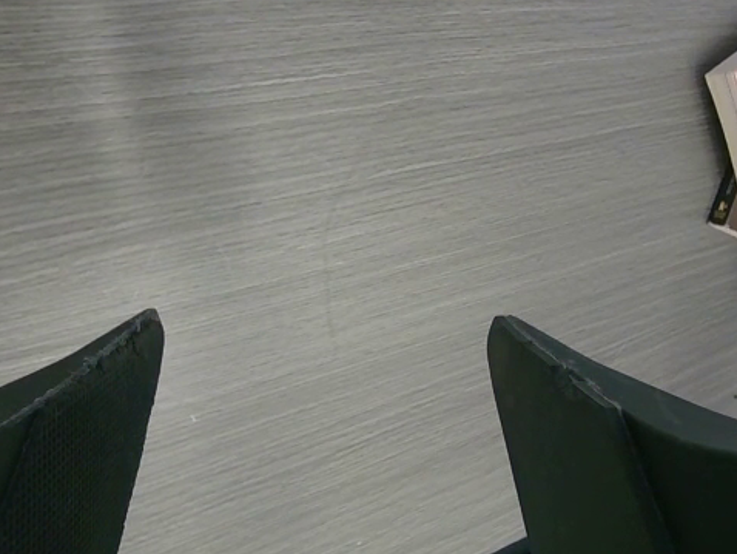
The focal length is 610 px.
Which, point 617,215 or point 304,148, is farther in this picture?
point 617,215

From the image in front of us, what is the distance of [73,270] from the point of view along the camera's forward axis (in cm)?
25.4

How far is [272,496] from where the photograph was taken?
1.098 feet

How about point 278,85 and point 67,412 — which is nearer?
point 67,412

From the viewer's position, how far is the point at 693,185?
0.437 meters

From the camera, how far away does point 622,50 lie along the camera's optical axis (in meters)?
0.370

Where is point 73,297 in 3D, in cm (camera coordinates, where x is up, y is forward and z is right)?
(-0.9, 25.7, -12.8)

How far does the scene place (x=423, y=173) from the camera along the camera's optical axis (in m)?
0.326

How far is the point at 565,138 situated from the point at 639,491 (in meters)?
0.319

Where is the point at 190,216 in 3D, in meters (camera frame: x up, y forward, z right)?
(0.028, 0.272, -0.081)

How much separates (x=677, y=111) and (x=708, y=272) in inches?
5.33

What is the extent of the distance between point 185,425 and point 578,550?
9.29 inches

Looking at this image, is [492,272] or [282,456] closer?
[282,456]

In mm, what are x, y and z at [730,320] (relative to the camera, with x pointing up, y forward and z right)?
(-35, 504, 295)

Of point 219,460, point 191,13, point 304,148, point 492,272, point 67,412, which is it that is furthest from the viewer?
point 492,272

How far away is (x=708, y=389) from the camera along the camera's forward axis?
516 millimetres

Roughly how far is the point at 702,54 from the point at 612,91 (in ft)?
0.280

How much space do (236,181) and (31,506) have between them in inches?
8.29

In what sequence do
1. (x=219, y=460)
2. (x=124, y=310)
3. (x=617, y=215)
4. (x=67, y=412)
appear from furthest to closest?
(x=617, y=215), (x=219, y=460), (x=124, y=310), (x=67, y=412)

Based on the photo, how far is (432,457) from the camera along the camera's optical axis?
38.5cm

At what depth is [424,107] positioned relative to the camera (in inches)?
12.41

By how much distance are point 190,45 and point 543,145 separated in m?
0.212

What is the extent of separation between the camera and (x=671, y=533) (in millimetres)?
73
